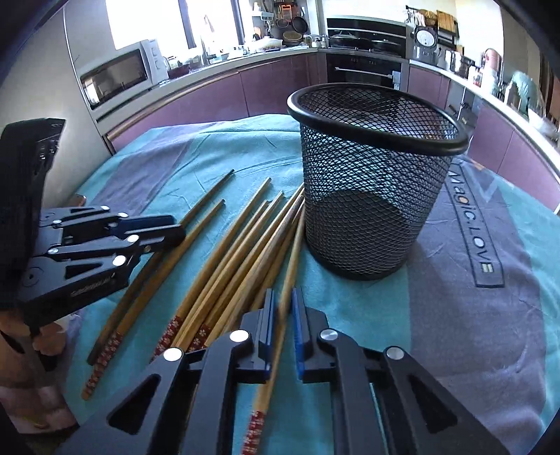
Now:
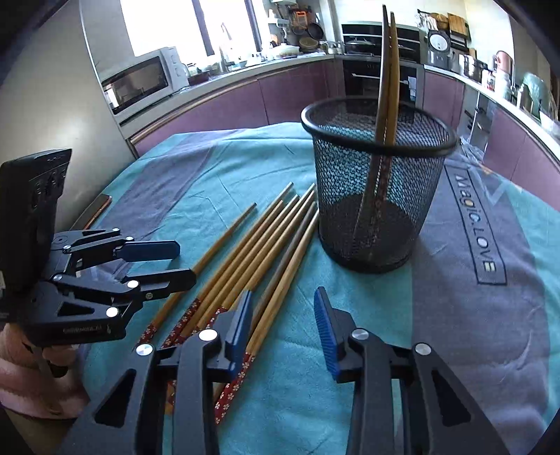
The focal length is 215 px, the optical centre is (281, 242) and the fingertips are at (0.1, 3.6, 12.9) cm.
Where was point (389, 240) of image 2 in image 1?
[382, 242]
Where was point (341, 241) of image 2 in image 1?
[330, 243]
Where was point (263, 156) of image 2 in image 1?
[242, 149]
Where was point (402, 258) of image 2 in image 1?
[397, 261]
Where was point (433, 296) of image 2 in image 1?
[431, 302]
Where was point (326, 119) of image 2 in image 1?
[314, 106]
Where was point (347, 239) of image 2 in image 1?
[337, 242]
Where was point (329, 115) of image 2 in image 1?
[317, 103]
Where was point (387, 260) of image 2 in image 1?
[382, 265]
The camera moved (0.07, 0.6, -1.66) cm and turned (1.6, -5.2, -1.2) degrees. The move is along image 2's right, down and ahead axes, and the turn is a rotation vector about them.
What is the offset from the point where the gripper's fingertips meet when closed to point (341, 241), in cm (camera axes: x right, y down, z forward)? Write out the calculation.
Same point in image 1: (330, 243)
Lens distortion: too large to triangulate
Estimated depth ≈ 12.7 cm
Right of the camera ≈ 3.7 cm
Down from the camera ≈ -0.1 cm
Offset = (right, down, depth) - fingertips = (3.7, -0.1, 12.7) - (0.1, 3.6, 12.9) = (3.6, -3.7, -0.2) cm
If I closed now, would that point be between the fingertips? no
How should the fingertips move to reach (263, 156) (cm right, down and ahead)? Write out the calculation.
Same point in image 1: (242, 149)
Lens distortion: small
Corrected for the turn = (242, 149) rotated by (-1.6, 5.2, 1.2) degrees = (264, 157)
Disparity in x = 264 - 263 = 1 px, too small to triangulate
Estimated depth ≈ 24.4 cm
Right of the camera ≈ -2.2 cm
Down from the camera ≈ -10.4 cm
Offset = (right, down, depth) - fingertips = (-2.2, -10.4, 24.4) - (0.1, 3.6, 12.9) = (-2.3, -14.0, 11.5) cm
If I closed now, would that point be between the fingertips? no
